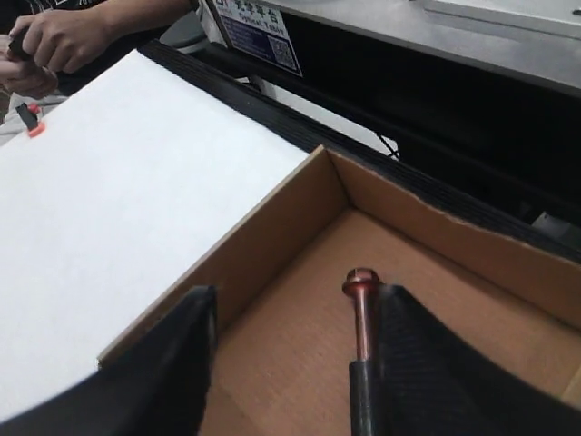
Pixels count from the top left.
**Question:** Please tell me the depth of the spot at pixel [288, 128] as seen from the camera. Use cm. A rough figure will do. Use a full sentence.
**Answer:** The distance from the camera to the spot at pixel [288, 128] comes out to 32 cm.

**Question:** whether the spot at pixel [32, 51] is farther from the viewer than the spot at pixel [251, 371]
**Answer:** yes

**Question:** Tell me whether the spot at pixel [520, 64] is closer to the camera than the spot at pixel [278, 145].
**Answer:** yes

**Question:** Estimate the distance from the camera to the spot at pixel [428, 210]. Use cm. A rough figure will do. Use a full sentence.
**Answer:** The distance from the camera to the spot at pixel [428, 210] comes out to 20 cm.

